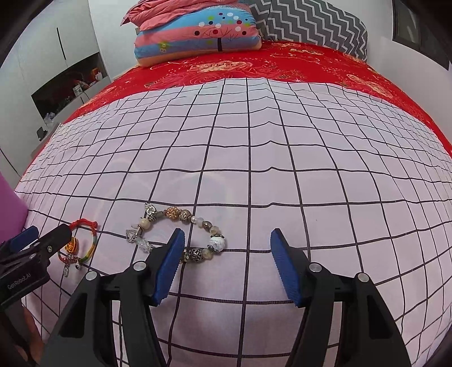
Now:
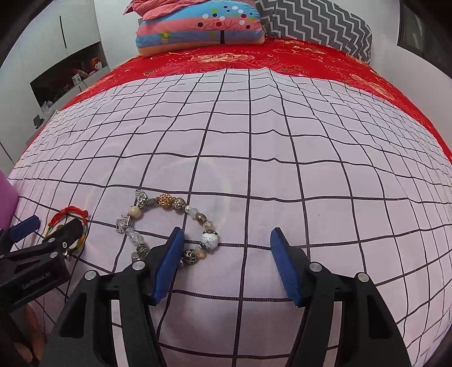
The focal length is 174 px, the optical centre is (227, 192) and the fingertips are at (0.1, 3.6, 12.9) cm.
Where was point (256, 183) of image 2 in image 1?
[256, 193]
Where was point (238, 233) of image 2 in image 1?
[241, 238]
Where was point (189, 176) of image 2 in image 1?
[194, 189]
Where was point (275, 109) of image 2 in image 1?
[272, 120]
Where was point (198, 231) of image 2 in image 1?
[205, 238]
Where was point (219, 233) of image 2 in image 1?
[225, 237]
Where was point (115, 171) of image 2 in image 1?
[124, 185]
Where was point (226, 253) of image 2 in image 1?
[229, 258]
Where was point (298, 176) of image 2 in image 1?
[296, 183]
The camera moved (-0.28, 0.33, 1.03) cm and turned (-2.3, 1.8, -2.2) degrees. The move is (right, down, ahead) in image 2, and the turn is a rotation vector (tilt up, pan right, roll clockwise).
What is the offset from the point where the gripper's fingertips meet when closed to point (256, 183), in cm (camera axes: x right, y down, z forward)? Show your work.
Same point in image 1: (256, 193)
Lens distortion: small
Corrected for the turn = (256, 193) rotated by (2.3, -1.8, 2.2) degrees = (250, 187)
Parallax in x = 250 - 256 = -6 px, too small to triangulate
Depth by eye ≈ 13.5 cm
Right of the camera = (x - centre x) * depth / focal length = (256 - 227) * 13.5 / 174 = 2.2 cm
Down from the camera = (y - centre y) * depth / focal length = (183 - 192) * 13.5 / 174 = -0.7 cm
From the fingertips = (right, down, depth) - fingertips = (2.2, -0.7, 13.5) - (0.1, 3.6, 12.9) = (2.1, -4.3, 0.6) cm
If I closed now, would that point be between the fingertips? no
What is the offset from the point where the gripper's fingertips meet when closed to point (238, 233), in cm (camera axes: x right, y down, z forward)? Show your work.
Same point in image 1: (241, 238)
Lens distortion: small
Corrected for the turn = (241, 238) rotated by (2.3, -1.8, 2.2) degrees = (234, 231)
Parallax in x = 234 - 238 = -4 px, too small to triangulate
Depth by eye ≈ 11.3 cm
Right of the camera = (x - centre x) * depth / focal length = (238 - 227) * 11.3 / 174 = 0.7 cm
Down from the camera = (y - centre y) * depth / focal length = (233 - 192) * 11.3 / 174 = 2.7 cm
From the fingertips = (right, down, depth) - fingertips = (0.7, 2.7, 11.3) - (0.1, 3.6, 12.9) = (0.6, -0.9, -1.6) cm
If I closed now, would that point be between the fingertips? maybe
